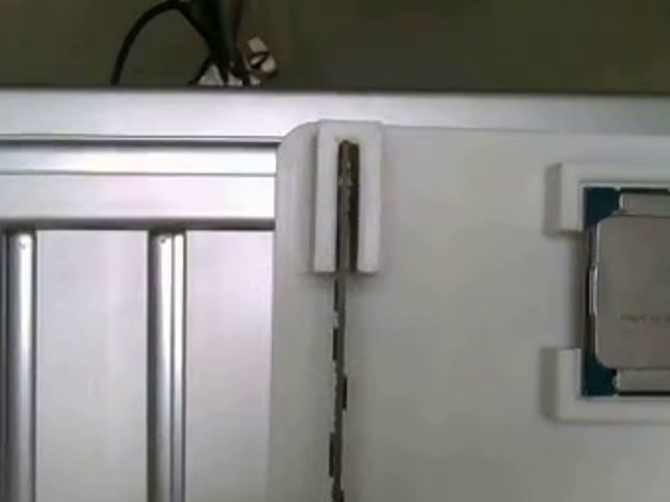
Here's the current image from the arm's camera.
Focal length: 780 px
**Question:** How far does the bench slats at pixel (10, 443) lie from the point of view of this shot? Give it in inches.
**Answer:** 7.9

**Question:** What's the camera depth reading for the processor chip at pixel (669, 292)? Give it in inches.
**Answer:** 7.6

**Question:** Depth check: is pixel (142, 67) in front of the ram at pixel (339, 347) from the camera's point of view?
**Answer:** No.

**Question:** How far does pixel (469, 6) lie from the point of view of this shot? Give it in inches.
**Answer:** 43.2

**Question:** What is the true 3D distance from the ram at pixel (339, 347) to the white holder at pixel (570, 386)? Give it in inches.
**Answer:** 2.3

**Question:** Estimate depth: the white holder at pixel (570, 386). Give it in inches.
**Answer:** 7.6

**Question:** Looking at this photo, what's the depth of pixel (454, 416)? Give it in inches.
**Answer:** 7.8

